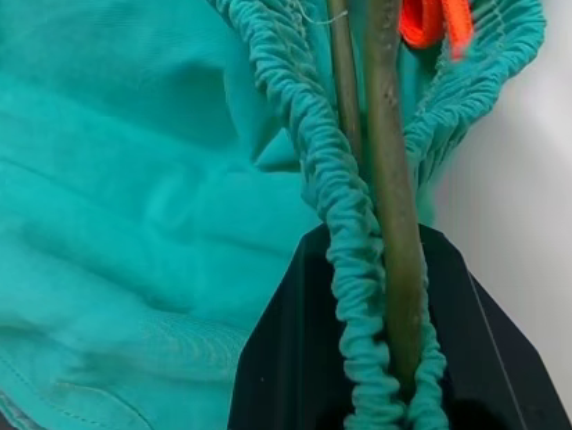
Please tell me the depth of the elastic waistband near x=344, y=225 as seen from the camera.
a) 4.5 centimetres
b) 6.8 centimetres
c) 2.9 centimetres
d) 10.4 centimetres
b
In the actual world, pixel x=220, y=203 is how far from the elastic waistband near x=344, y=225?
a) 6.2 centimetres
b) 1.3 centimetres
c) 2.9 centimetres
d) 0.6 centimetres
a
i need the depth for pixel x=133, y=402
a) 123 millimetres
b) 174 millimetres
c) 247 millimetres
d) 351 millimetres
a
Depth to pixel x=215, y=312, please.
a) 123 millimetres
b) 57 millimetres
a
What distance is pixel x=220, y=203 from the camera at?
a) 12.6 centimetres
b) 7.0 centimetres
a
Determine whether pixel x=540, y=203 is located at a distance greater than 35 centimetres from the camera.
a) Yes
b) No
b
